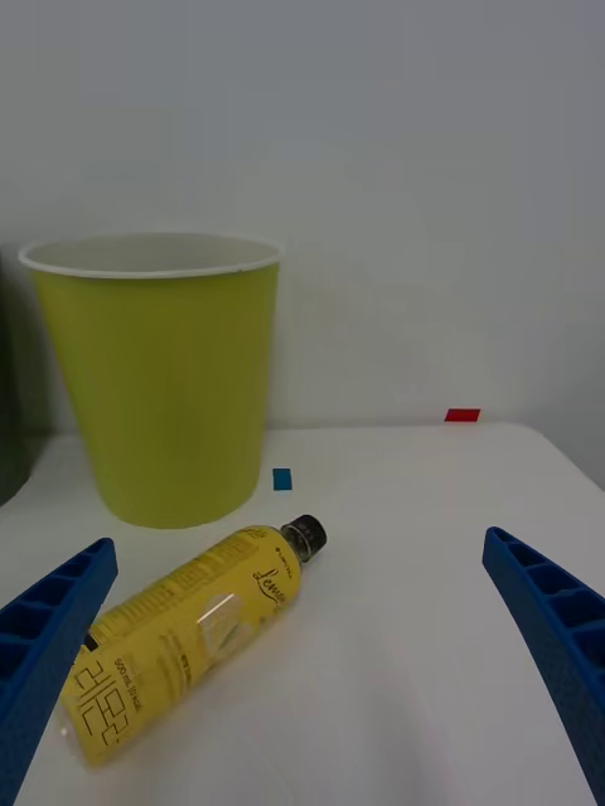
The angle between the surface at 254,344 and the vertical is 8°.
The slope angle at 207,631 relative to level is 60°.
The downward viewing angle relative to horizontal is 27°.
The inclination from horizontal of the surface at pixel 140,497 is 84°.
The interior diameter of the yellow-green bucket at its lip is 0.187 metres.
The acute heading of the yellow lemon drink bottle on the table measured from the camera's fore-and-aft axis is 42°.
